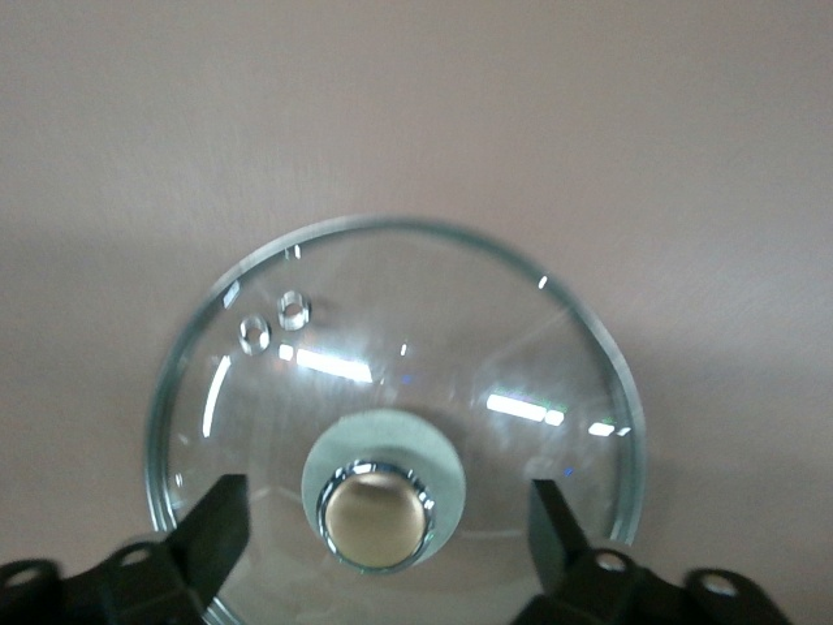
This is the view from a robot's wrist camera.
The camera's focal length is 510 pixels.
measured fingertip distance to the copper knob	2.3 cm
